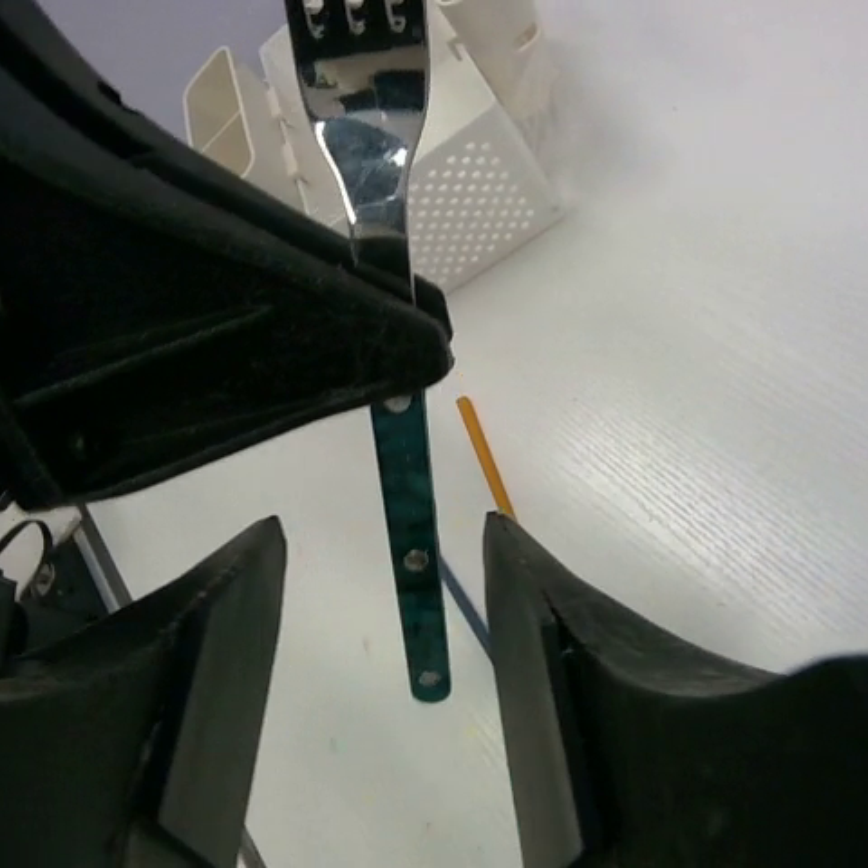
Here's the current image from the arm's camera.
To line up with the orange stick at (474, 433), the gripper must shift right.
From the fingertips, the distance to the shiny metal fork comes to 9 cm.
